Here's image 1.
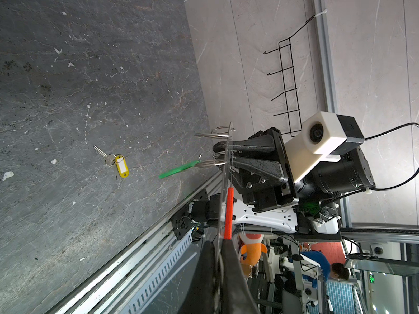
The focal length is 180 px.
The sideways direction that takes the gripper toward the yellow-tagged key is left.
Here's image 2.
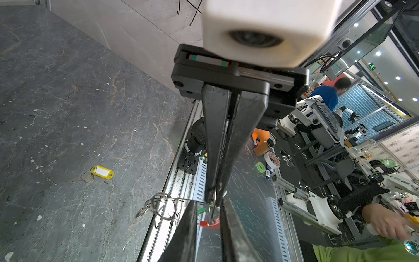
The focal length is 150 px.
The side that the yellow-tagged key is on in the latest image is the left.
